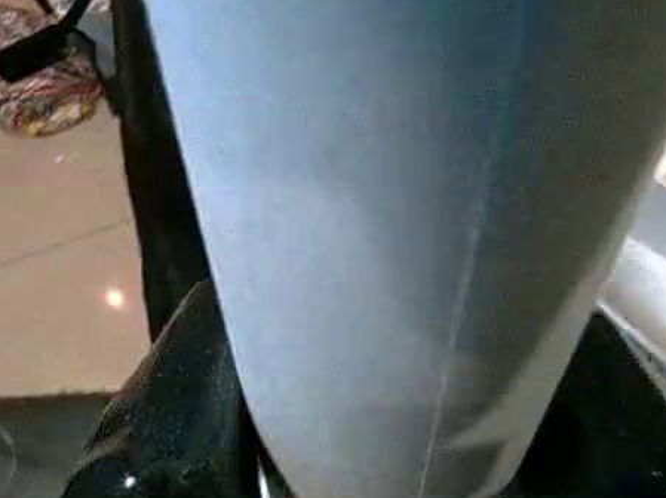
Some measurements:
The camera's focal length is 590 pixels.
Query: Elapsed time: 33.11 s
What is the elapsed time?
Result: The elapsed time is 33.11 s.
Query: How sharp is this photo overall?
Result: It is rather soft and grainy, with little fine detail.
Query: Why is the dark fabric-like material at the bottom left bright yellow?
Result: It isn't yellow; it's black or very dark.
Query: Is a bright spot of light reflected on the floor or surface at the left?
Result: Yes, a small bright spot shows on the beige surface at the left.
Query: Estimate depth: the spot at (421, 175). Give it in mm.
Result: 44 millimeters.
